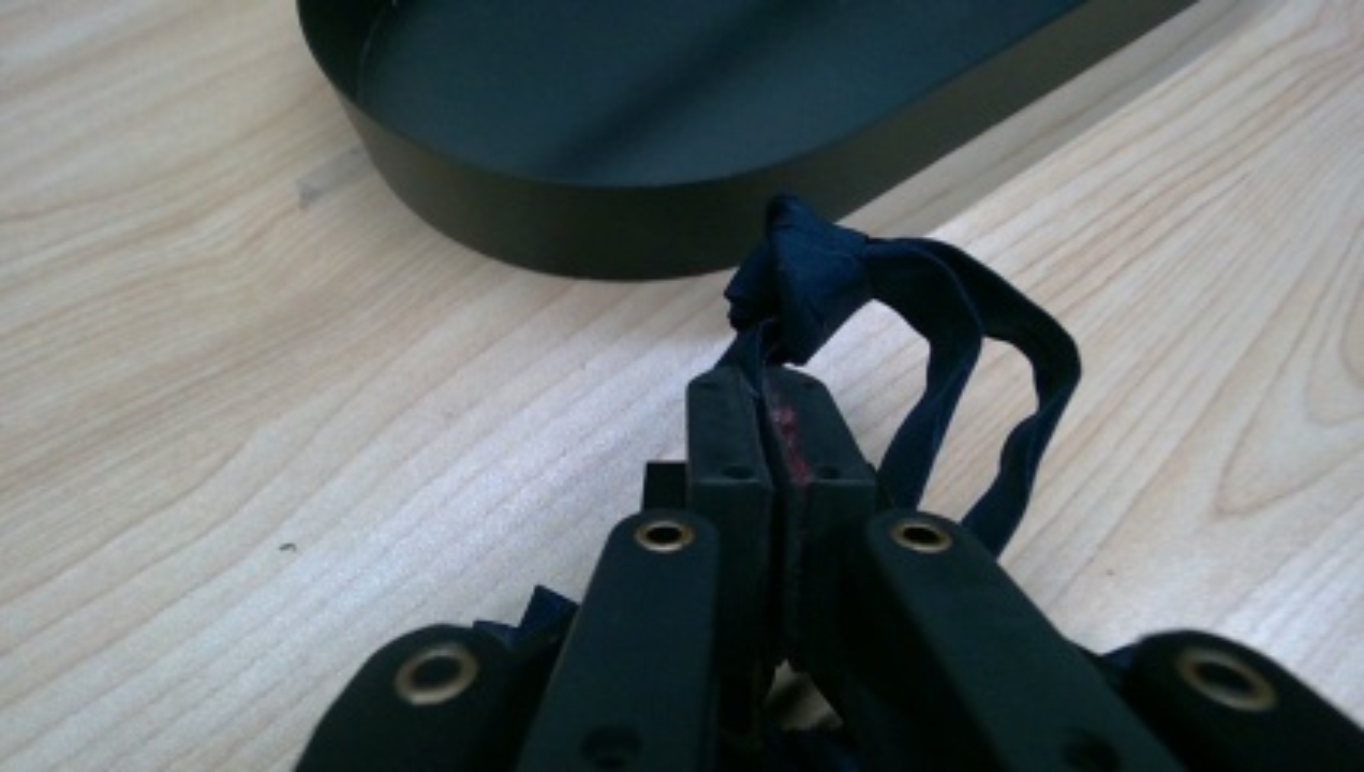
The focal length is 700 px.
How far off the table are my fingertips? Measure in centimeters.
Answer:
2.3 cm
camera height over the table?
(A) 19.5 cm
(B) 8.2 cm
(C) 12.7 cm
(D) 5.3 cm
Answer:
C
